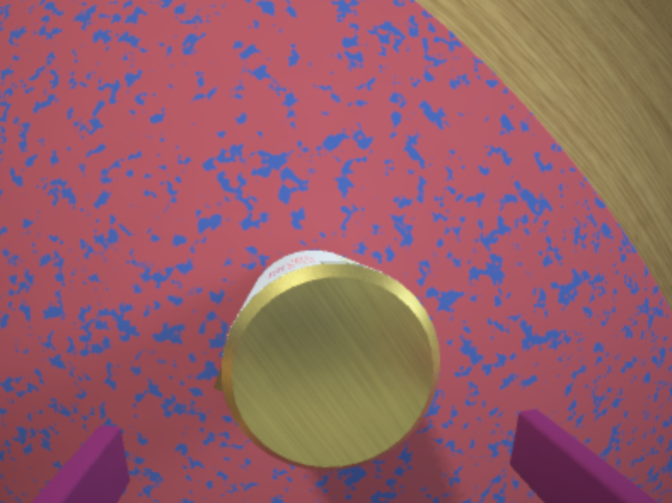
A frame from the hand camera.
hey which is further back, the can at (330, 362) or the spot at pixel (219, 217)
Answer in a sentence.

Of the can at (330, 362) and the spot at pixel (219, 217), the more remote from the camera is the spot at pixel (219, 217).

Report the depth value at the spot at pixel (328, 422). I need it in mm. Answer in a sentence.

The spot at pixel (328, 422) is at a depth of 134mm.

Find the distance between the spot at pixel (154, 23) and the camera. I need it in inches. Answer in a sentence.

The spot at pixel (154, 23) sits 8.8in from the camera.

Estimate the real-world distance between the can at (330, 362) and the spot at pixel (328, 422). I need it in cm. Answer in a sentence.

The can at (330, 362) and the spot at pixel (328, 422) are 2.1cm apart.

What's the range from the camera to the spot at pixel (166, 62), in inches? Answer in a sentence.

The distance between the lens and the spot at pixel (166, 62) is 8.9in.

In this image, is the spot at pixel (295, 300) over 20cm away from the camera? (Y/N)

N

